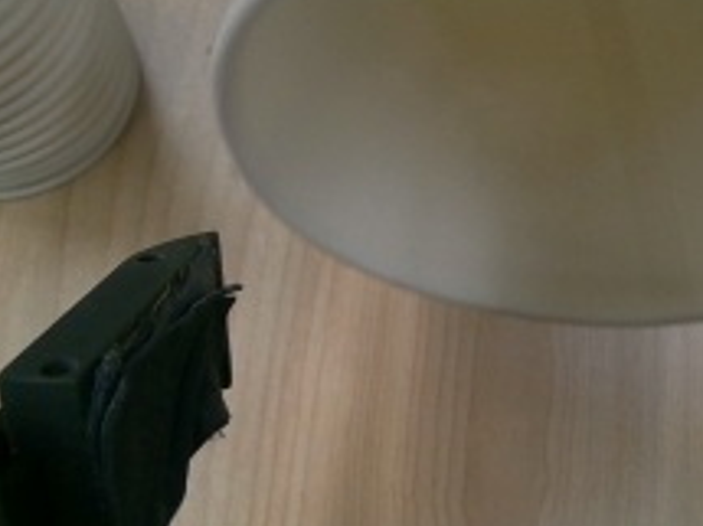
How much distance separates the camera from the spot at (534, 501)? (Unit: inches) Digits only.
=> 7.1
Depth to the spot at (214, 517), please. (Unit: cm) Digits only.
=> 17.8
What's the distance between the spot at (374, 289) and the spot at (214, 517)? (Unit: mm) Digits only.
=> 70
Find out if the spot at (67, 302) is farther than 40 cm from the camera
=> no
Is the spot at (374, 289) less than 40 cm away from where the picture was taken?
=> yes
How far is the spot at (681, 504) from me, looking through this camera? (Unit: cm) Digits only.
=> 18.1
